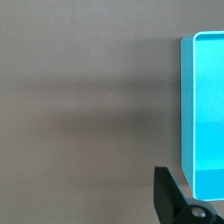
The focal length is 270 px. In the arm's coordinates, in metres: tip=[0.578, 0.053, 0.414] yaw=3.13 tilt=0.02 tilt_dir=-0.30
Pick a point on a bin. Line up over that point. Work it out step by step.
Bin: pixel (188, 115)
Going straight down, the gripper lands at: (91, 81)
Offset right in the picture ≈ 0.190 m
Offset up in the picture ≈ -0.063 m
Picture right, in the arm's axes = (cos(yaw), sin(yaw)) = (cos(3.13), sin(3.13)) = (-1.000, 0.012)
Picture up, in the arm's axes = (-sin(yaw), cos(yaw)) = (-0.012, -1.000)
Move = offset right × picture right + offset up × picture up = 0.190 × (-1.000, 0.012) + (-0.063) × (-0.012, -1.000) = (-0.189, 0.065) m
Target = tip + move = (0.578, 0.053) + (-0.189, 0.065) = (0.389, 0.118) m
Length of the move = √((-0.189)² + 0.065²) = 0.200 m
Already lined up (within 0.02 m)? 0.200 ≥ 0.02, so no
